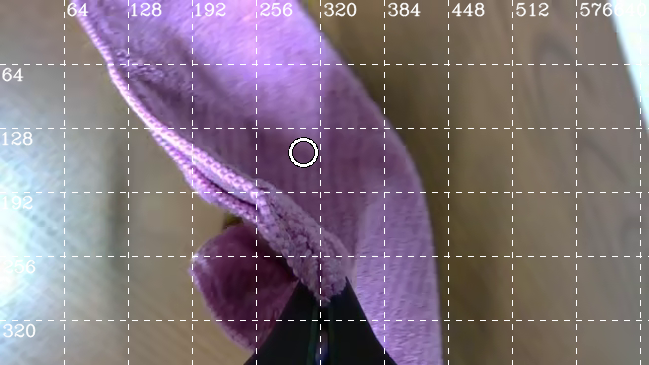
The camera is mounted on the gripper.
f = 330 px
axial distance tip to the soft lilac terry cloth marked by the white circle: 103 mm.
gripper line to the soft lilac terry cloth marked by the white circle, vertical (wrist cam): 9 mm up.
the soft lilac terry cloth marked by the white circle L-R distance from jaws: 11 mm to the left.
